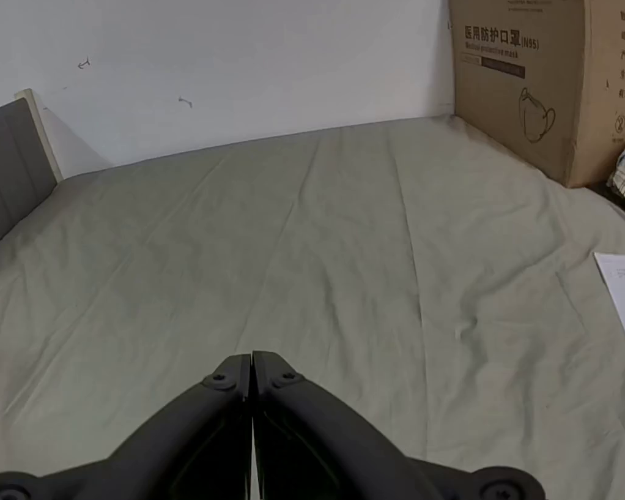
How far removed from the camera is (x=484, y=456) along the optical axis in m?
0.267

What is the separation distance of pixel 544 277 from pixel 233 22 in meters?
1.021

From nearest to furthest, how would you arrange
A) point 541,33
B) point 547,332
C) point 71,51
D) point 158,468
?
point 158,468 < point 547,332 < point 541,33 < point 71,51

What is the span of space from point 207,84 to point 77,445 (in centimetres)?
102.8

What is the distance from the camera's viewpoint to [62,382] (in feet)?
1.170

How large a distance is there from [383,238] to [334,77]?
693mm

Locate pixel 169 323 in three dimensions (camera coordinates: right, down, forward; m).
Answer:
(-0.194, 0.105, 0.446)

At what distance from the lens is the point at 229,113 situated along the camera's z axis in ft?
3.430

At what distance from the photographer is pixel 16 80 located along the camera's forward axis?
85.0 cm

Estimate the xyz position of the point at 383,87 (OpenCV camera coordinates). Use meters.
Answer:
(0.247, -0.521, 1.044)

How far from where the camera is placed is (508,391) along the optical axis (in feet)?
1.035

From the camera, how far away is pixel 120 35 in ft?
2.770

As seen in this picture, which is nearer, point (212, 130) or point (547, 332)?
point (547, 332)

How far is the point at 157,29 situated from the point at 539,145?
1126 mm

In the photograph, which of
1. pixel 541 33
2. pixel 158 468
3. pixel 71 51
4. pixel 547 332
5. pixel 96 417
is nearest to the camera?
pixel 158 468

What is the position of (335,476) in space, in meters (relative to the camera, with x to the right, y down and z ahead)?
(0.006, 0.046, 0.062)

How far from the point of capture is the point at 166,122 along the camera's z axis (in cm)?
103.9

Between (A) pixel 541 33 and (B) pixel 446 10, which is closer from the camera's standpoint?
(A) pixel 541 33

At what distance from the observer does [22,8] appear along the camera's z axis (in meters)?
0.703

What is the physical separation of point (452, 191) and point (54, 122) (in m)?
1.308

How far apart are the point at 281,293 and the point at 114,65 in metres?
0.982

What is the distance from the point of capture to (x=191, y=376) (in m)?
0.374

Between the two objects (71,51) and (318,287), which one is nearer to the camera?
(318,287)
